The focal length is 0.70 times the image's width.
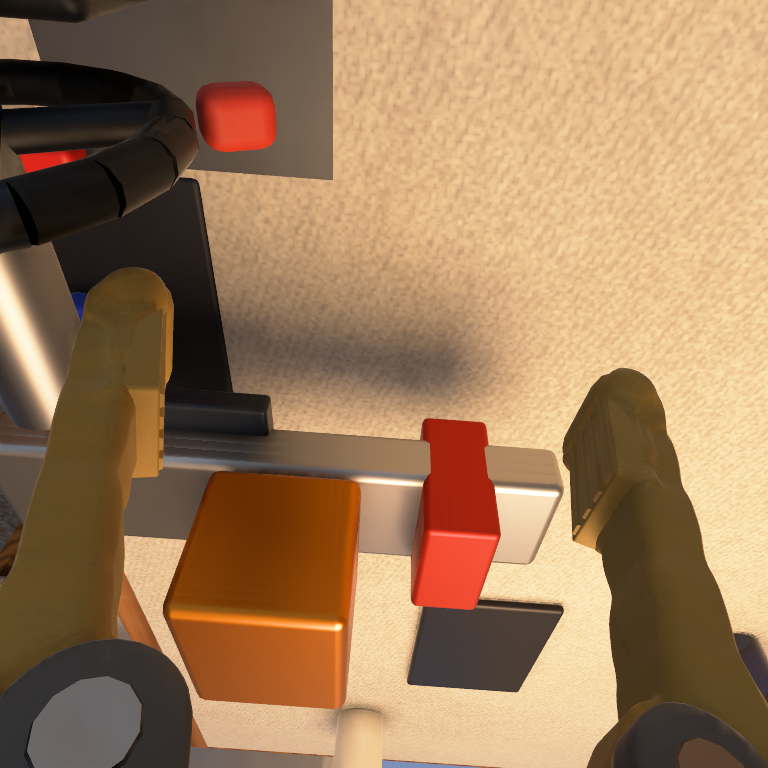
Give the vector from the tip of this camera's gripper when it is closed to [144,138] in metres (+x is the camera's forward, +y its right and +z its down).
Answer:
(-0.023, -0.050, -0.047)

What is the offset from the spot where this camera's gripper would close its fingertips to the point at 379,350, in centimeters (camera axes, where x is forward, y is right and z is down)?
(26.2, -0.4, -2.1)

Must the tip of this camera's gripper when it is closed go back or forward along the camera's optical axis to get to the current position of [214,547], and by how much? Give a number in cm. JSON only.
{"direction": "forward", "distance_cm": 11.4}

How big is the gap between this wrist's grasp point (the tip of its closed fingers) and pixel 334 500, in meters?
0.153

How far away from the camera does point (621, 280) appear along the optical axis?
352 mm

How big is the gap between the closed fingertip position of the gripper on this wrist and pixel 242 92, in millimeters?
80

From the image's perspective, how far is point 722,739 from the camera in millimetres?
63

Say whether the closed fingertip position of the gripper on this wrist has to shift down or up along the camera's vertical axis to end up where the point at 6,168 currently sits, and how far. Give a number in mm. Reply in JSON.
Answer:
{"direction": "up", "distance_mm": 45}

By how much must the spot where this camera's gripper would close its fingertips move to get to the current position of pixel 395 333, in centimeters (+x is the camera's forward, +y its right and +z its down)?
(25.1, 0.8, -3.2)

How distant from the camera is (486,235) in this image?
0.336m

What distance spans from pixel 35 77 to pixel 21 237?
9.3cm

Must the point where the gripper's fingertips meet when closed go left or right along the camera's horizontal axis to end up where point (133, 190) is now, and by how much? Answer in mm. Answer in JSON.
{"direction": "left", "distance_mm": 50}

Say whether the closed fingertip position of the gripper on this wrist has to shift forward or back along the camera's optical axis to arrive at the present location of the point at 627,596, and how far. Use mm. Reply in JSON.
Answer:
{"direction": "back", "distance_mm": 43}

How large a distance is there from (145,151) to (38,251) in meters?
0.050

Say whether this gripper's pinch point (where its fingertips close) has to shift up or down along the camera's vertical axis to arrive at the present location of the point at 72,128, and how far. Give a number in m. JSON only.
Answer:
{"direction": "up", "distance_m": 0.056}

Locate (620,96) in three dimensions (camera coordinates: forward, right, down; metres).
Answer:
(0.282, 0.122, -0.149)

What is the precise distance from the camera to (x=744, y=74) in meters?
0.274

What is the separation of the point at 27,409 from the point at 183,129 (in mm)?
94

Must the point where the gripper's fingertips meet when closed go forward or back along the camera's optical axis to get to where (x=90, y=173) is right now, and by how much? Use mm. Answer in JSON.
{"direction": "back", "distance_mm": 36}

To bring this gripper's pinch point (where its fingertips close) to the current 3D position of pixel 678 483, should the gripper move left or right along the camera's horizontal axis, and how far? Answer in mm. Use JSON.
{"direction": "right", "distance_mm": 58}
